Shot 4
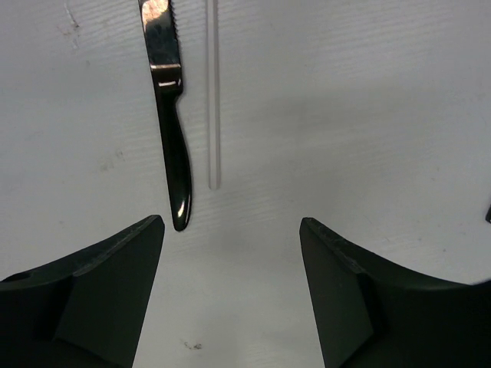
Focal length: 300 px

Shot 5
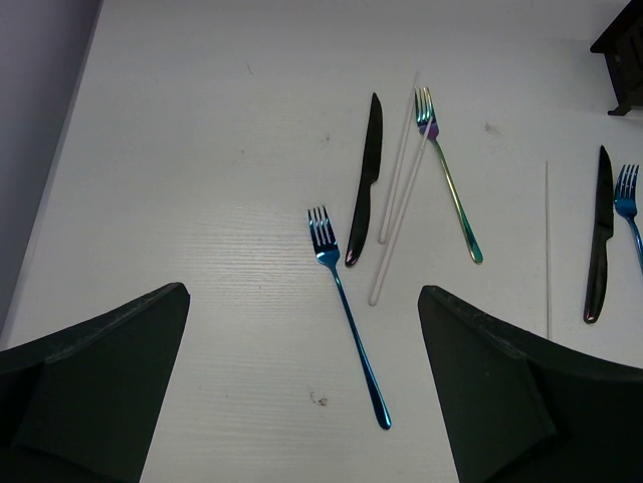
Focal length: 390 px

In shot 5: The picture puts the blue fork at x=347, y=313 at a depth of 14.7 inches.
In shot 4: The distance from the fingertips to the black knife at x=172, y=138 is 3.3 inches.
